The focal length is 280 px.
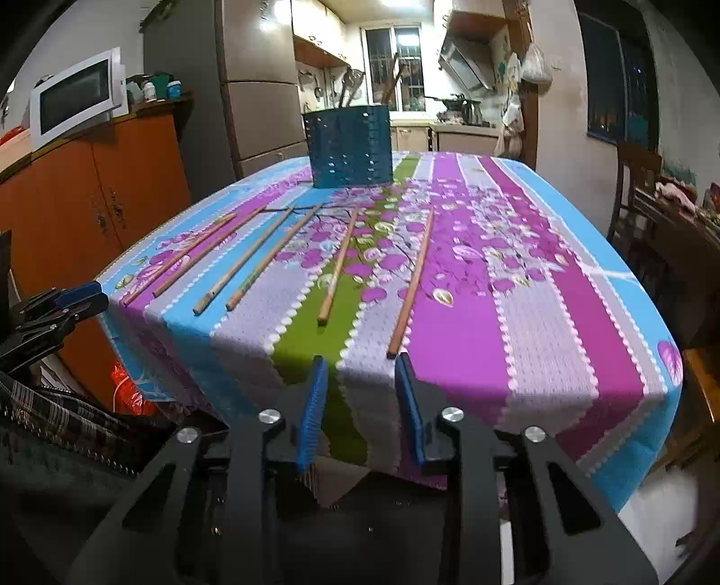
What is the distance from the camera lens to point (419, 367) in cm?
14.7

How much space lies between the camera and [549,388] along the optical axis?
122 millimetres

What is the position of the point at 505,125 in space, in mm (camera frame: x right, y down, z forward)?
(844, -1016, 1228)

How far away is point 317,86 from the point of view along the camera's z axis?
2588 mm

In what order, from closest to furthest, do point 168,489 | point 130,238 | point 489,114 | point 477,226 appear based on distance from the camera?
point 168,489 < point 477,226 < point 130,238 < point 489,114

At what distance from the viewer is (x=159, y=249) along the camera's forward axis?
0.34 metres

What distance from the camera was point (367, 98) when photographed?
291.7 centimetres

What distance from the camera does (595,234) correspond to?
26.4cm

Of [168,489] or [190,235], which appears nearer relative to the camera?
[168,489]

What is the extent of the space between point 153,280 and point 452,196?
42.0 centimetres

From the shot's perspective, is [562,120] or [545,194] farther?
[562,120]

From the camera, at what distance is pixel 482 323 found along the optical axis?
0.553 ft

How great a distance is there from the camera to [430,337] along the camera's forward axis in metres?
0.17

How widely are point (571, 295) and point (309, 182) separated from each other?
0.48 meters

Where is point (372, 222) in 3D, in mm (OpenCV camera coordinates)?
(12, -88, 313)

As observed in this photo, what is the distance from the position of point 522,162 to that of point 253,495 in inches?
70.34

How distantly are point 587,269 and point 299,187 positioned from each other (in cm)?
48.1
